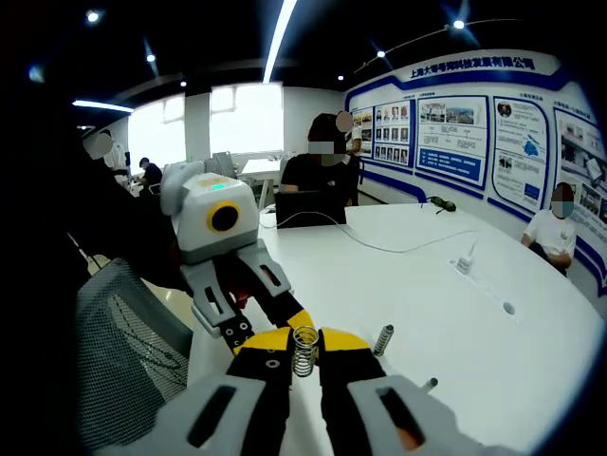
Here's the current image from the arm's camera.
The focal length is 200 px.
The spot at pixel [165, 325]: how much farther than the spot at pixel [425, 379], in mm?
40
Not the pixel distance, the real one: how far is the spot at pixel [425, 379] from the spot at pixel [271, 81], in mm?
5119
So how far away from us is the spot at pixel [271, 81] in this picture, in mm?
3549
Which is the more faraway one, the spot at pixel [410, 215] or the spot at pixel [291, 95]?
spot at pixel [291, 95]
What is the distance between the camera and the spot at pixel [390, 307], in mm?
311
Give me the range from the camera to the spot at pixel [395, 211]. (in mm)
786
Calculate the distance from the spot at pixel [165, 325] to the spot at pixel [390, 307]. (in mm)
364
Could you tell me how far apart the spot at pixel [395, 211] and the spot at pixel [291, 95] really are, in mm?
4489
